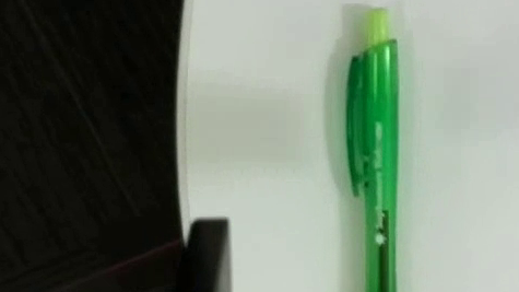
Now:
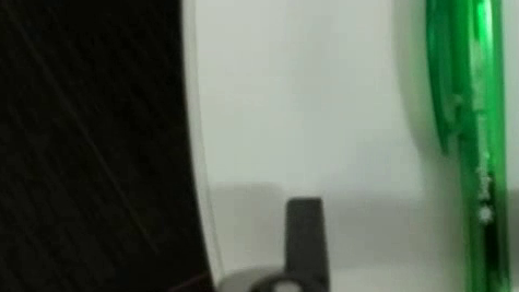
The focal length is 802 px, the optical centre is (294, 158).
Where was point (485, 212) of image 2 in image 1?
[379, 237]
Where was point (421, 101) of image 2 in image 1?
[340, 156]
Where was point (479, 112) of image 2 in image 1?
[378, 169]
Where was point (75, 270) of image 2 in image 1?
[61, 228]
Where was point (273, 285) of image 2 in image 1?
on the gripper
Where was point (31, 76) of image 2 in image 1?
[28, 45]
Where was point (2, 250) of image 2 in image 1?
out of view
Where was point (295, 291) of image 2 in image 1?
on the gripper
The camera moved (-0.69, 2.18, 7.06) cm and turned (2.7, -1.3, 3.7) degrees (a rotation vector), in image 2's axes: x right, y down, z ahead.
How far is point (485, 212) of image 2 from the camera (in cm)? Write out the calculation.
Same point in image 1: (379, 237)
Lens distortion: small
Corrected for the turn = (379, 237) rotated by (-2.7, 1.3, -3.7) degrees = (404, 269)
Disparity in x = 404 - 485 = -81 px
Pixels from centre = 404 - 294 = 110 px
Depth = (focal length * move right - pixels from centre * move ahead) / disparity = (802 * (-0.69) - 110 * 7.06) / (-81) = (-553.38 - 776.6) / (-81) = -1329.98 / (-81) = 16.4 cm
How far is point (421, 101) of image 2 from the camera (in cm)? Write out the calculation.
Same point in image 1: (340, 156)
Lens distortion: small
Corrected for the turn = (340, 156) rotated by (-2.7, 1.3, -3.7) degrees = (359, 190)
Disparity in y = 190 - 101 = 89 px
Pixels from centre = 190 - 158 = 32 px
Depth = (focal length * move down - pixels from centre * move ahead) / disparity = (802 * 2.18 - 32 * 7.06) / 89 = (1748.36 - 225.92) / 89 = 1522.44 / 89 = 17.1 cm
